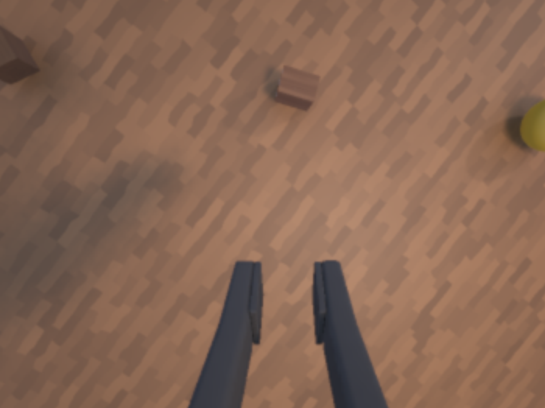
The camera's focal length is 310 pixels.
Does the camera see the cube located at (2, 53) at a greater distance than the point at (457, 175)?
no

how far away is the block located at (296, 87) from the camera in this shot
Measure in metres.
0.350 m

Depth reading at the point at (363, 200), in metres?
0.404 m

From the camera, how far is the point at (324, 105), in metres?
0.395 m

At what distance from the camera does the point at (382, 98) appear, in metres?
0.400 m

I'd like the distance from the camera to the point at (396, 318). Measure in metres.
0.415 m

